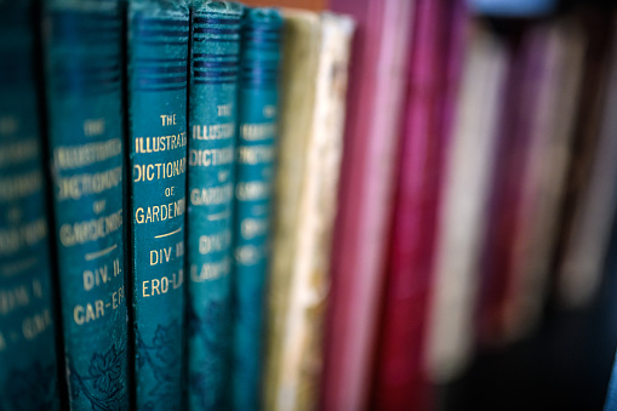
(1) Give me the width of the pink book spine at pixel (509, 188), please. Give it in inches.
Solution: 1.0 inches
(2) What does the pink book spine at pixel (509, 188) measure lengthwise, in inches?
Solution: 9.2 inches
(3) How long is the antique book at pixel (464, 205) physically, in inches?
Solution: 9.7 inches
